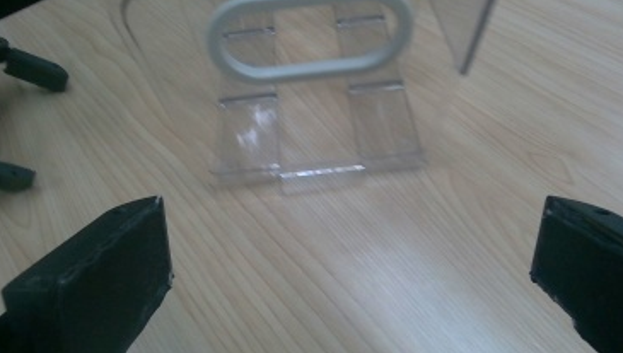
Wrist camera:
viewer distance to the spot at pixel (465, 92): 27.5cm
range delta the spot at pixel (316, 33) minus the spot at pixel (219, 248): 9.6cm
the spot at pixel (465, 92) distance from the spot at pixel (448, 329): 17.1cm
